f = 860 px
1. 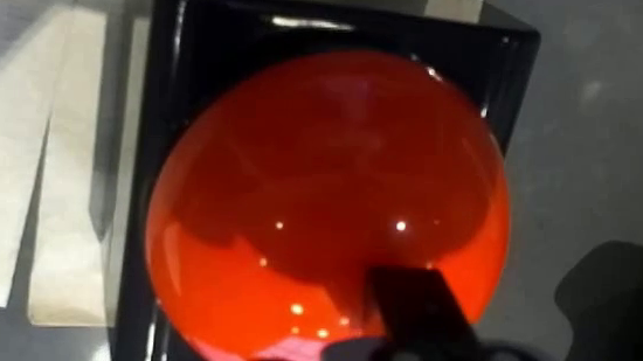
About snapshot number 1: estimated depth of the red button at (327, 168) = 17.5 centimetres
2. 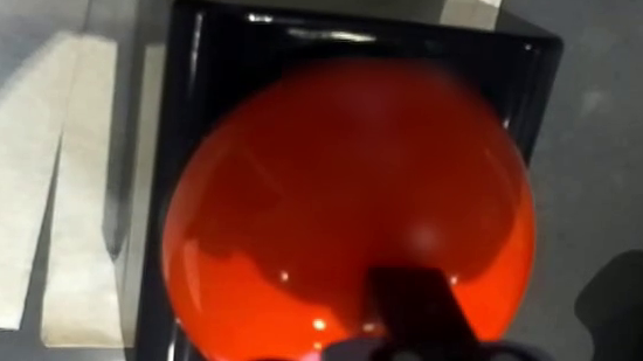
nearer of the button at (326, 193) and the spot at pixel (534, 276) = the button at (326, 193)
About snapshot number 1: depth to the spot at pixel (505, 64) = 21.0 centimetres
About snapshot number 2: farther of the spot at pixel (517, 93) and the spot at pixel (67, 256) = the spot at pixel (67, 256)
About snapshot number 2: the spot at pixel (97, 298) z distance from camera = 28.4 centimetres
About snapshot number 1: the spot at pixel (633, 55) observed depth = 31.2 centimetres
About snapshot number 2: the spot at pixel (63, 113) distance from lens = 25.7 centimetres
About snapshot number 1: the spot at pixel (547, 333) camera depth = 35.5 centimetres
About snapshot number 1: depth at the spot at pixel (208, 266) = 18.1 centimetres
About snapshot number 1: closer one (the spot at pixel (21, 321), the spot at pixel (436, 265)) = the spot at pixel (436, 265)
